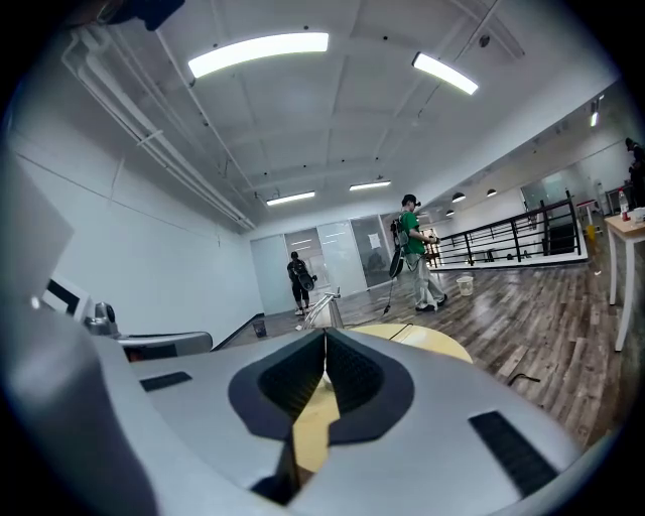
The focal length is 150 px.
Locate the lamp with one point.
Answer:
(319, 304)

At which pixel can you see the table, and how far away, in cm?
(423, 340), 43.2 cm

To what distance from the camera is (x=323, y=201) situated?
203.34 inches

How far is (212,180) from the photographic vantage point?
9.982 feet

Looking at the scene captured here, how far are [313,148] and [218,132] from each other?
2206mm

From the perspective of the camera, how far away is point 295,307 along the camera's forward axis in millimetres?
4666

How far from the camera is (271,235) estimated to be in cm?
494.7

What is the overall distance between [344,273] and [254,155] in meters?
4.215

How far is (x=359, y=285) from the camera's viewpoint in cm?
485.3

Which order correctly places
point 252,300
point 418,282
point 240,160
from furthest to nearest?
point 252,300, point 240,160, point 418,282

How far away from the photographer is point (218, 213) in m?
3.487

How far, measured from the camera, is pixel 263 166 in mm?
3556

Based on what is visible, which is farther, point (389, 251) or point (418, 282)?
point (389, 251)

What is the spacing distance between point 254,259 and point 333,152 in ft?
13.276

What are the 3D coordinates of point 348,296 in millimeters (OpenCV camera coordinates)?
(804, 1367, 4731)

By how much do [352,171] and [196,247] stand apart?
445.2 centimetres

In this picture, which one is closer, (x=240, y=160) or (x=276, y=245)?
(x=240, y=160)

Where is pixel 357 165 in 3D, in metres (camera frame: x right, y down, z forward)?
(1.033, -2.681, 4.165)

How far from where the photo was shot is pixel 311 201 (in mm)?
5154
